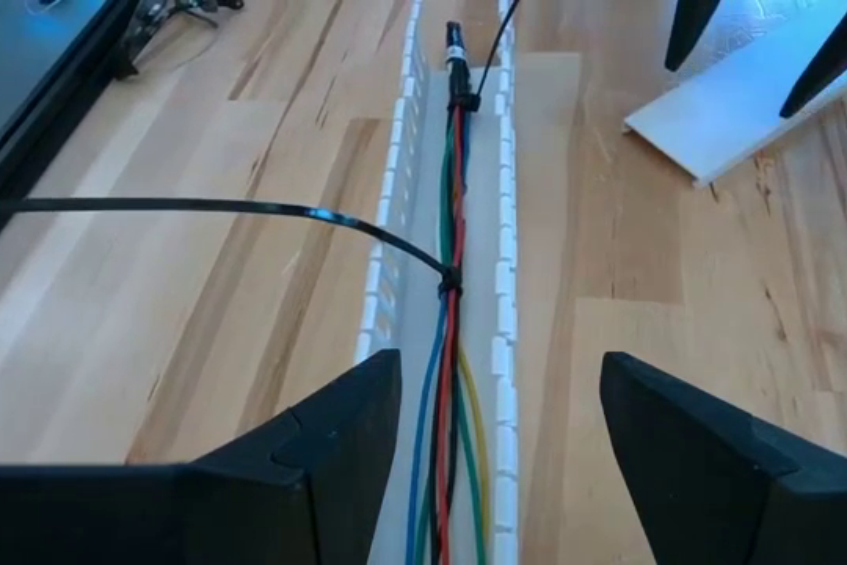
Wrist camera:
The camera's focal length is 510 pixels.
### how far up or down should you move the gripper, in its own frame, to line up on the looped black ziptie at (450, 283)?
Move the gripper 20 mm down.

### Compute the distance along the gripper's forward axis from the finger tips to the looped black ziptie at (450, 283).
117 mm.

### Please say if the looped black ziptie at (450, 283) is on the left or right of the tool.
Left for the looped black ziptie at (450, 283).

